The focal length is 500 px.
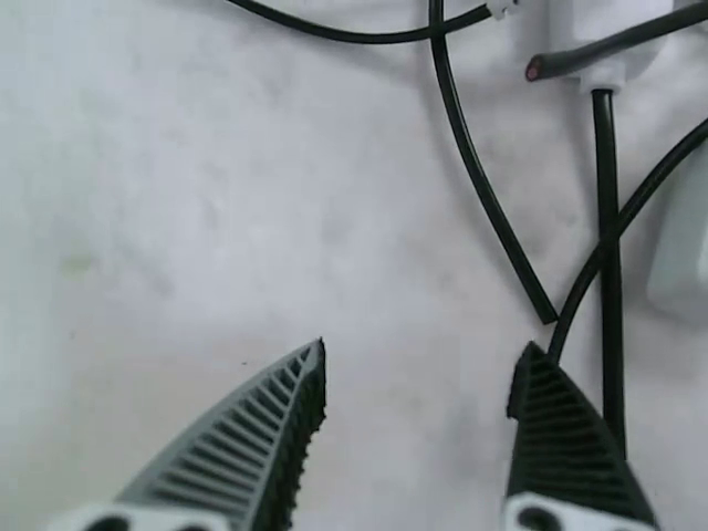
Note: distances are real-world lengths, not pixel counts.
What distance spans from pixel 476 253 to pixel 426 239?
0.013 meters

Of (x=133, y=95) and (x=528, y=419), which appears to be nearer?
(x=528, y=419)

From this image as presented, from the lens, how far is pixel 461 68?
138 mm

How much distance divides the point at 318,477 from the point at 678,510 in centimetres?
8.9

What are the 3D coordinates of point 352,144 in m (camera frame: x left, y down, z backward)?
(-0.003, -0.032, -0.140)

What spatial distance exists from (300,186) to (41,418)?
0.097 metres

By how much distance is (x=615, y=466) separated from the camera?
86 millimetres

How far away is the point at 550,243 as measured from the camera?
0.430 feet

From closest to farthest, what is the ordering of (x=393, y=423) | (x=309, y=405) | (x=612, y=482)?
(x=612, y=482) < (x=309, y=405) < (x=393, y=423)

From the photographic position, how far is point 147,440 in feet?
0.450

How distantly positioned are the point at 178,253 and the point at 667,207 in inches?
5.13

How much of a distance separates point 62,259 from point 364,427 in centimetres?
9.8

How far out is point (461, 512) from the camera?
0.127m

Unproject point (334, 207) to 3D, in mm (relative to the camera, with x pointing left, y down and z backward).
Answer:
(2, -14, -138)

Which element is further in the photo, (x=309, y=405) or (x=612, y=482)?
(x=309, y=405)

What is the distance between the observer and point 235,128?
0.472 feet

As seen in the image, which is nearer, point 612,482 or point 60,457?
point 612,482

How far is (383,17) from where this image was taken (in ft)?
0.466

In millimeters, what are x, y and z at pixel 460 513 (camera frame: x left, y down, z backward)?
(-30, 64, -127)

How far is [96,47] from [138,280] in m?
0.072

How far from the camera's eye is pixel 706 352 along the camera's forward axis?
0.410ft

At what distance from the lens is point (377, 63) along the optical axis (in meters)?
0.141

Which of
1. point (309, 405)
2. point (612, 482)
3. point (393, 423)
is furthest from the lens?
point (393, 423)
